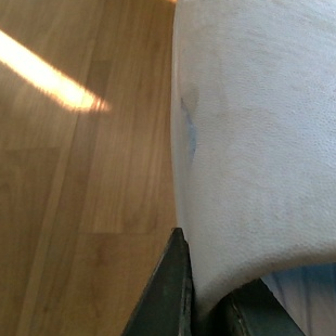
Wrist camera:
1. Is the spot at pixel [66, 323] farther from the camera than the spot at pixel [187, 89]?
yep
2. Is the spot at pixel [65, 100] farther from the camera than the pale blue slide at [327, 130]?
yep
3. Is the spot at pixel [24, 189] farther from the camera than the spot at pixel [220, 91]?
yep
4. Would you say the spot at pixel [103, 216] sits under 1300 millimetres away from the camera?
yep
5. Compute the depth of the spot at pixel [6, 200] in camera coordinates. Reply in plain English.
Its depth is about 617 millimetres.
